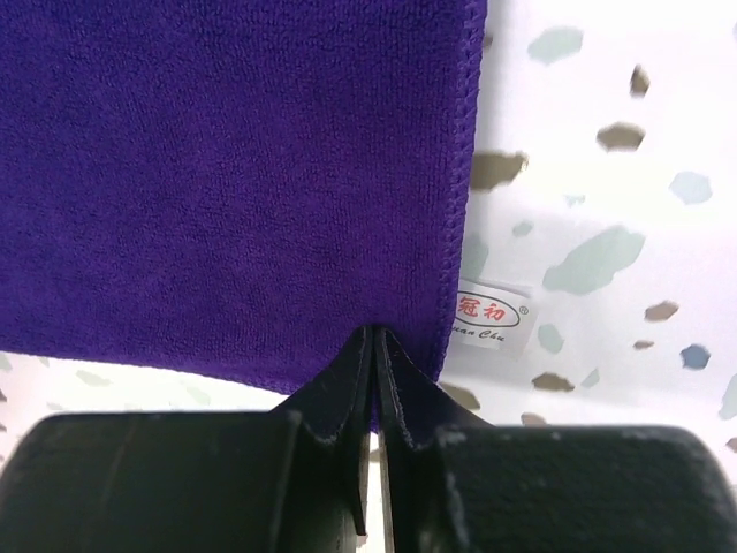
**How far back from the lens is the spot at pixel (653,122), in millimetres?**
The spot at pixel (653,122) sits about 106 mm away.

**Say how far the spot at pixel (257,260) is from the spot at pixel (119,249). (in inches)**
approx 1.9 in

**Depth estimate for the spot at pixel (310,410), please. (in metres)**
Somewhere near 0.080 m.

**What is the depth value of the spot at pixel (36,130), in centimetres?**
Close to 13.2 cm.

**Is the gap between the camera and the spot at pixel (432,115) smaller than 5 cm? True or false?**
False.

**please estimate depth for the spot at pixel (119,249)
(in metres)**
Maybe 0.149 m.

